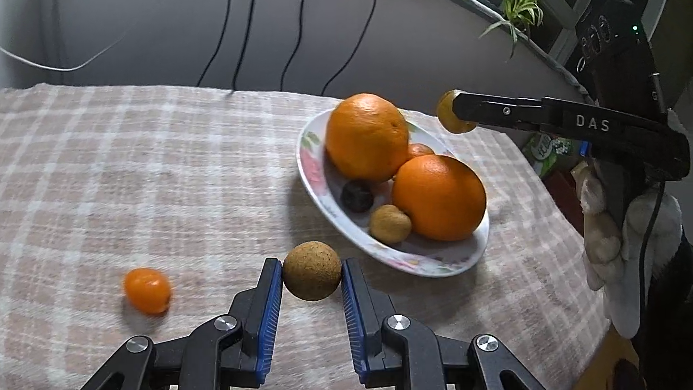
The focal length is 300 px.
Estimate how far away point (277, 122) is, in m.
0.282
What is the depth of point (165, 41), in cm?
35.1
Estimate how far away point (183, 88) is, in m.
0.275
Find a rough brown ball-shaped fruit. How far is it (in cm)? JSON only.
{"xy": [311, 270], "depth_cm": 11.0}
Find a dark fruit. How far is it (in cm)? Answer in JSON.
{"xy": [357, 195], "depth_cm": 21.2}
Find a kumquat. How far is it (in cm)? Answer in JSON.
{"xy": [149, 289], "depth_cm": 13.1}
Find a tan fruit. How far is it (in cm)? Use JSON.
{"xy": [390, 222], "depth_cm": 19.5}
